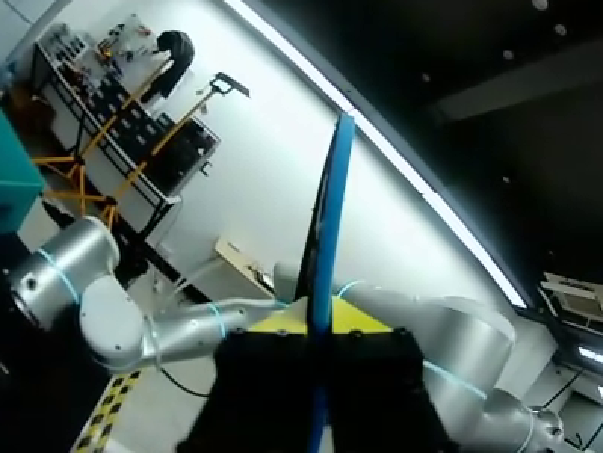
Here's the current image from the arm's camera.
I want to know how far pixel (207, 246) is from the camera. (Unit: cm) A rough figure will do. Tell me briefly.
It's 304 centimetres away.
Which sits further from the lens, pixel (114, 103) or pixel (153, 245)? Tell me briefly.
Pixel (153, 245) is further.
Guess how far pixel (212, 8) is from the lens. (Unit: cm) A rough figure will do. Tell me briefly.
276 centimetres, roughly.
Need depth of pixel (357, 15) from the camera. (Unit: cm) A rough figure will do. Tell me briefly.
That's 263 centimetres.
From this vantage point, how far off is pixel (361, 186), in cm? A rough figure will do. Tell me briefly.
325 centimetres, roughly.
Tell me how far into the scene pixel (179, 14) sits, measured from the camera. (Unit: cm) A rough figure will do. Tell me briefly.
Close to 270 centimetres.
